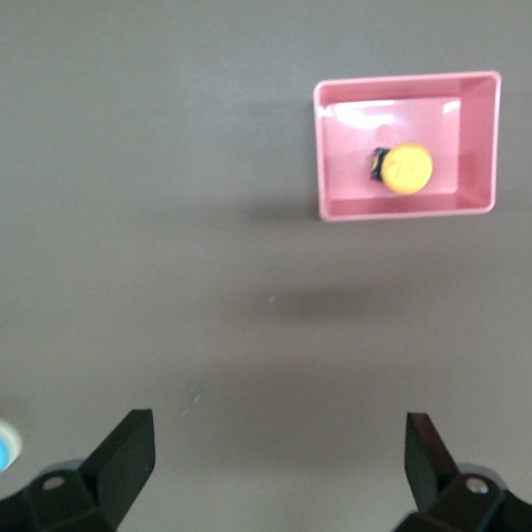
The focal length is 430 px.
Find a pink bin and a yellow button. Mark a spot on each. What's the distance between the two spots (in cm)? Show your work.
Pink bin: at (331, 156), depth ≈ 41.0 cm
Yellow button: at (407, 167), depth ≈ 33.4 cm
Difference across the image ≈ 6.2 cm
Depth difference = 41.0 - 33.4 = 7.6 cm
Distance = √(difference across the image² + depth difference²) = √(6.2² + 7.6²) = 9.8 cm
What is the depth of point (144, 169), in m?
0.412
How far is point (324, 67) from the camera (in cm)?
38.9
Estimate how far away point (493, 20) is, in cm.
37.9
